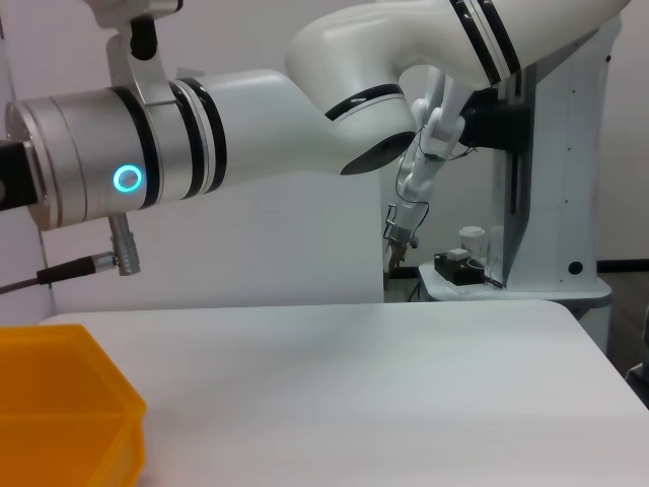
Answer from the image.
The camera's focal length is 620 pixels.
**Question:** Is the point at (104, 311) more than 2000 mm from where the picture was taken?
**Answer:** No.

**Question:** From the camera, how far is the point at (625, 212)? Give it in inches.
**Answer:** 111.6 in.

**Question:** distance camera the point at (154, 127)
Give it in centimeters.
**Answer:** 34.4 cm.

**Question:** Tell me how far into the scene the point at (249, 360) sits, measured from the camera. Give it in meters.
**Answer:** 0.600 m.

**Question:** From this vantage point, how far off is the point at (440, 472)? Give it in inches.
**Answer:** 16.7 in.

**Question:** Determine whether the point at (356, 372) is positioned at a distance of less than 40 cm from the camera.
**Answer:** No.

